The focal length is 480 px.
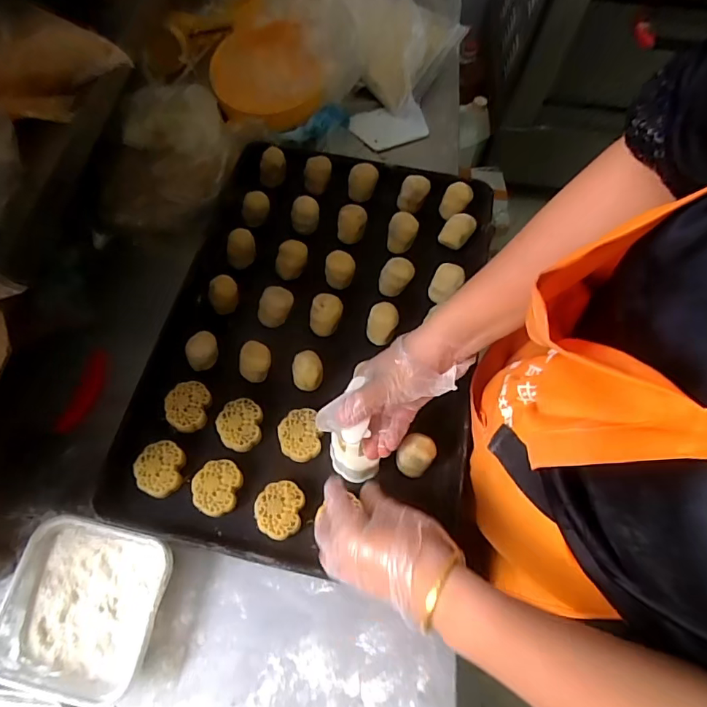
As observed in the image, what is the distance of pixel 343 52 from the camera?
2.754ft

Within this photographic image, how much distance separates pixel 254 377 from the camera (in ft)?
1.952

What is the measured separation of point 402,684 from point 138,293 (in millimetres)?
647

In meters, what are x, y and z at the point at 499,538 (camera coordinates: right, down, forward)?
(0.155, 0.196, 0.520)

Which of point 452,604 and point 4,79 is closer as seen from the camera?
point 452,604

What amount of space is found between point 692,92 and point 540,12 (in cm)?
138.6

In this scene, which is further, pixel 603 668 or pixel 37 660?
pixel 37 660

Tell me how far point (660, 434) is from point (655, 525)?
4.3 centimetres

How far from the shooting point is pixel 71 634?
20.23 inches

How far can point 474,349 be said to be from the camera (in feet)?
1.512

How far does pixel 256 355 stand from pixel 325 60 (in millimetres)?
555

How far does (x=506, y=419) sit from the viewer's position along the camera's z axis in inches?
17.98

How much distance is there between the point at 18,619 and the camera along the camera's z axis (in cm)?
51.2

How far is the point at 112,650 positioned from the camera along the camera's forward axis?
1.679 feet

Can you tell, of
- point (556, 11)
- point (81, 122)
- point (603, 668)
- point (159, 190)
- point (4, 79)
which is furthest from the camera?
point (556, 11)

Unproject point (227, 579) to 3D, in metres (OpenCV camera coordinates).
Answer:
(-0.148, 0.262, 0.559)

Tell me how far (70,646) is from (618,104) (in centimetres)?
192.3

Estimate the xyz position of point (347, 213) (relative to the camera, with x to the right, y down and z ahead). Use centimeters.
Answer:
(-1.0, -20.2, 68.5)

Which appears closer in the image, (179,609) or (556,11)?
(179,609)

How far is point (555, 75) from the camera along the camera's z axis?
1467 millimetres

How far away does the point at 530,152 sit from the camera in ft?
5.572

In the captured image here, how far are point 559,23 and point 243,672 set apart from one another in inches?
66.00

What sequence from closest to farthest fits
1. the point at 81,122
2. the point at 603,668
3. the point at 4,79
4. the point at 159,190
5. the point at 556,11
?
the point at 603,668 < the point at 4,79 < the point at 81,122 < the point at 159,190 < the point at 556,11
